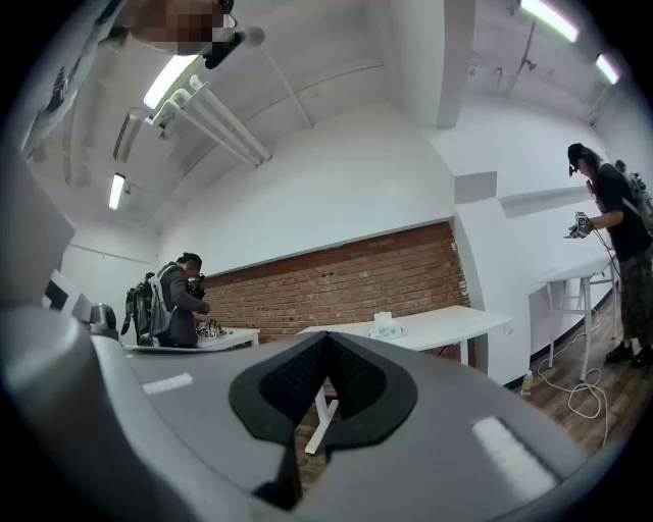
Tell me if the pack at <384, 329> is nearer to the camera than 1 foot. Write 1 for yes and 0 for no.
0
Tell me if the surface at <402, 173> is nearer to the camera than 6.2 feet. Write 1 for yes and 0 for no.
1
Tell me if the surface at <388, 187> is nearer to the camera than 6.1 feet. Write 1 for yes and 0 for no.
1
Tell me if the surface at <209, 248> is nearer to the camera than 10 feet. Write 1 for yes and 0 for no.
1
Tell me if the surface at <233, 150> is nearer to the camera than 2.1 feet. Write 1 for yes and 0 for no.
0
